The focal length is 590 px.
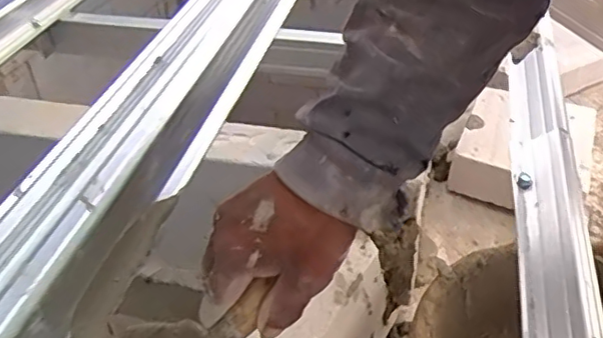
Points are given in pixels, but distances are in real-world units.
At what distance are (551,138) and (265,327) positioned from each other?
0.786 ft

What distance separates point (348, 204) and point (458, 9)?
117mm

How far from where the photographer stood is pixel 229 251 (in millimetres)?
323

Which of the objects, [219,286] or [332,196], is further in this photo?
[219,286]

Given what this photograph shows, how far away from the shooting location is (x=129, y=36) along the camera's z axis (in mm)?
1278

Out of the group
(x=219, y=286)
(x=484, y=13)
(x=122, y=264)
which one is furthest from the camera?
(x=219, y=286)

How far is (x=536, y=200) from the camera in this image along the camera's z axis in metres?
0.38

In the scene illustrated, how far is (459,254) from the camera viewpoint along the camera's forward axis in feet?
2.94

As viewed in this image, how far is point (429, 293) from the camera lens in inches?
22.91

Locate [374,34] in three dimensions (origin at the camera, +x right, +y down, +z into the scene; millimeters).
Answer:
(40, -73, 312)

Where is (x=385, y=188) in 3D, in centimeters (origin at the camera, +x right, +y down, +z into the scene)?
(4.8, 1.1, 32.9)

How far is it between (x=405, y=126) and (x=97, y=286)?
173mm

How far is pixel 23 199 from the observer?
8.81 inches

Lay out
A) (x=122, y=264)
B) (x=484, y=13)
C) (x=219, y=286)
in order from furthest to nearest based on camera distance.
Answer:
(x=219, y=286)
(x=484, y=13)
(x=122, y=264)

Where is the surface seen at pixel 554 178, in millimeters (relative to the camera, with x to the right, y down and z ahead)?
(169, 6, 383)

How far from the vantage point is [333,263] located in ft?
1.10

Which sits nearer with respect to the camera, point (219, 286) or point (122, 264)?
point (122, 264)

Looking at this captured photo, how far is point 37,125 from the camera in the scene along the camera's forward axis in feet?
2.34

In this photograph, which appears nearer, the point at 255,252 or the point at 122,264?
the point at 122,264

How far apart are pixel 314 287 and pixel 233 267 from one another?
46 mm

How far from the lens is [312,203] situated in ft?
1.03

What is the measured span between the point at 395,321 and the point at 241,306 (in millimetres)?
432

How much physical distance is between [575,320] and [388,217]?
0.11 m
